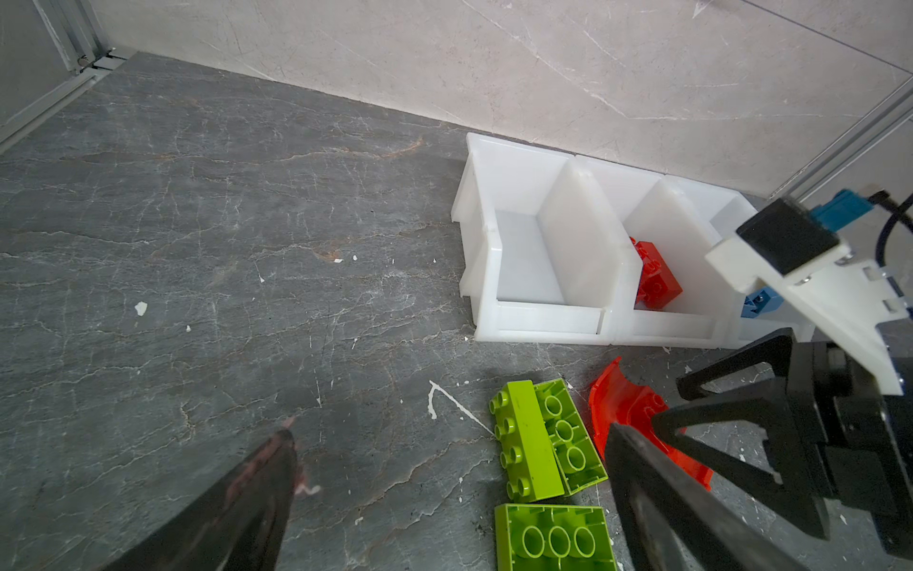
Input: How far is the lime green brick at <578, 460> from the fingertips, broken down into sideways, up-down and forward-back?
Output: 83 mm right / 112 mm down / 74 mm forward
